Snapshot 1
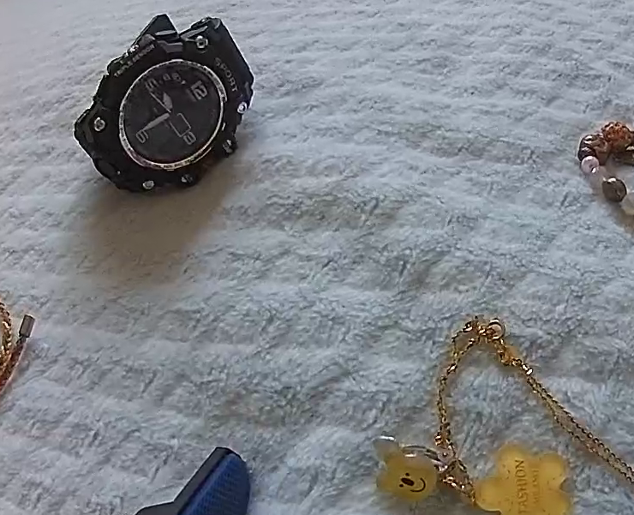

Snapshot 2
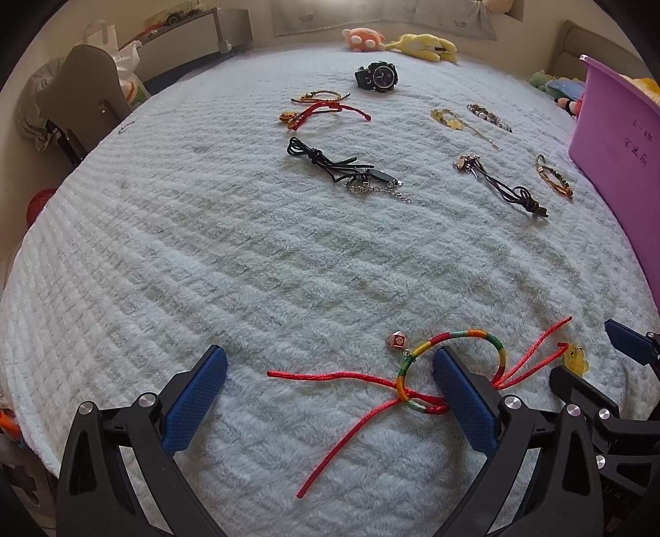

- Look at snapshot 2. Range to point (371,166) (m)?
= 0.173
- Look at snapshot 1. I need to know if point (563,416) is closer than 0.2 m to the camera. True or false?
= True.
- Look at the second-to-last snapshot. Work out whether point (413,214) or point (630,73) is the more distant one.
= point (630,73)
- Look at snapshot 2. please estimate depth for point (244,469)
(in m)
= 0.079
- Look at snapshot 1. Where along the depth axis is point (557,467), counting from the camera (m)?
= 0.095
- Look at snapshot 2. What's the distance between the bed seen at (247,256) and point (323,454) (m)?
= 0.108
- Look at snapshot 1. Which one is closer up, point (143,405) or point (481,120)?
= point (143,405)
